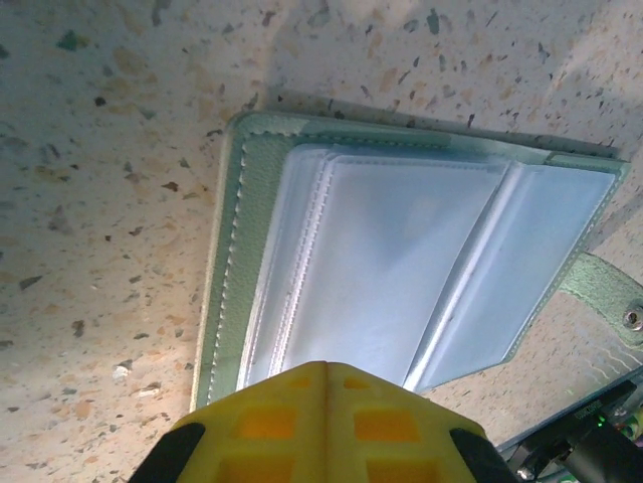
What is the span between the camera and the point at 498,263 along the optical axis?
13.5cm

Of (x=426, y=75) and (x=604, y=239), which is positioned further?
(x=604, y=239)

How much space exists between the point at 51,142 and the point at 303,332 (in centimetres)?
7.0

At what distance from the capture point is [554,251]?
0.498 feet

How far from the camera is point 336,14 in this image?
7.1 cm

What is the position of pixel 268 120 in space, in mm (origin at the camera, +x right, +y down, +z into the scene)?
(-10, -23, 74)

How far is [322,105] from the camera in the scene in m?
0.080

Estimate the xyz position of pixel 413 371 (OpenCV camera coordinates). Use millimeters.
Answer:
(34, 49, 145)

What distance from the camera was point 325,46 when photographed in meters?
0.074

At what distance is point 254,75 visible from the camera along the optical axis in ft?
0.230

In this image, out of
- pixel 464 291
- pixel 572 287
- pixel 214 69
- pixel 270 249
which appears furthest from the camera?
pixel 572 287

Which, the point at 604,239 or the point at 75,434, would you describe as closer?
the point at 75,434

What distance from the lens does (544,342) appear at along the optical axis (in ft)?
0.739

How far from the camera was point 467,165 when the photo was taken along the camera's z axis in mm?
102

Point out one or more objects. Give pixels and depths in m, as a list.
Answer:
- snap (613, 296): 0.171 m

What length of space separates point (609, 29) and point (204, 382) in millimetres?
149

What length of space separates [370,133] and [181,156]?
4.0 cm

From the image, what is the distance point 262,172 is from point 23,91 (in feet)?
0.129
